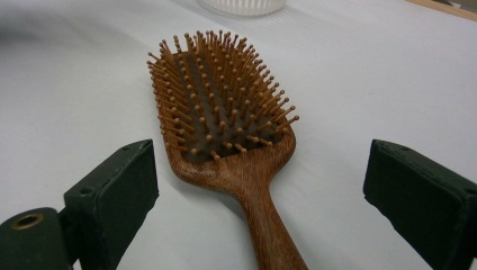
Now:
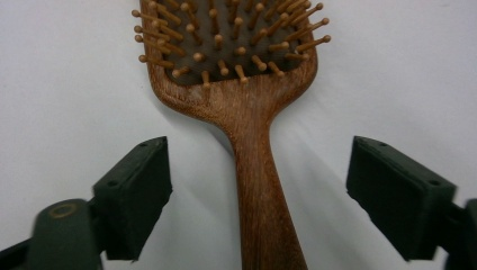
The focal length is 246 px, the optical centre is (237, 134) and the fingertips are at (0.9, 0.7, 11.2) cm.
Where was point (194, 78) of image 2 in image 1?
[204, 156]
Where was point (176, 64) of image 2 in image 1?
[190, 148]
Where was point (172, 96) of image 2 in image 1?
[189, 172]
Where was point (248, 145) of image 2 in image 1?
[255, 201]
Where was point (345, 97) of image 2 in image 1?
[323, 160]
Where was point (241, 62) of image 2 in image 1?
[239, 141]
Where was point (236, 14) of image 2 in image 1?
[232, 108]
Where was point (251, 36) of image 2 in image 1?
[243, 122]
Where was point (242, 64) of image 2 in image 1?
[240, 142]
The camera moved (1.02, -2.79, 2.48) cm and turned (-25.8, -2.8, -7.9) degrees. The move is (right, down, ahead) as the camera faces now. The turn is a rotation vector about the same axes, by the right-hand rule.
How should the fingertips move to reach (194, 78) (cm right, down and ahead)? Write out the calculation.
Match in image 1: (204, 156)
Lens distortion: small
Without the rotation = (204, 156) rotated by (25.8, 2.8, 7.9) degrees = (220, 37)
Shift in y = 37 - 78 = -41 px
Pixels from centre = 37 - 134 = -97 px
Depth = (focal length * move down - pixels from centre * move ahead) / shift = (246 * (-2.79) - (-97) * 2.48) / (-41) = (-686.34 - (-240.56)) / (-41) = -445.78 / (-41) = 10.9 cm
Right of the camera = (x - centre x) * depth / focal length = (194 - 237) * 10.9 / 246 = -1.9 cm
Down from the camera = (y - centre y) * depth / focal length = (78 - 134) * 10.9 / 246 = -2.5 cm
Offset = (right, down, depth) - fingertips = (-1.9, -2.5, 10.9) - (0.9, 0.7, 11.2) = (-2.8, -3.2, -0.3) cm
Would the fingertips close on that exact spot? no
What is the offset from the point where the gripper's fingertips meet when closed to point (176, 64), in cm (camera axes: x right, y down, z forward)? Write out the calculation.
Match in image 1: (190, 148)
Lens distortion: small
Without the rotation = (190, 148) rotated by (25.8, 2.8, 7.9) degrees = (206, 26)
Shift in y = 26 - 64 = -38 px
Pixels from centre = 26 - 134 = -108 px
Depth = (focal length * move down - pixels from centre * move ahead) / shift = (246 * (-2.79) - (-108) * 2.48) / (-38) = (-686.34 - (-267.84)) / (-38) = -418.5 / (-38) = 11.0 cm
Right of the camera = (x - centre x) * depth / focal length = (176 - 237) * 11.0 / 246 = -2.7 cm
Down from the camera = (y - centre y) * depth / focal length = (64 - 134) * 11.0 / 246 = -3.1 cm
Offset = (right, down, depth) - fingertips = (-2.7, -3.1, 11.0) - (0.9, 0.7, 11.2) = (-3.6, -3.8, -0.2) cm
Would the fingertips close on that exact spot? no
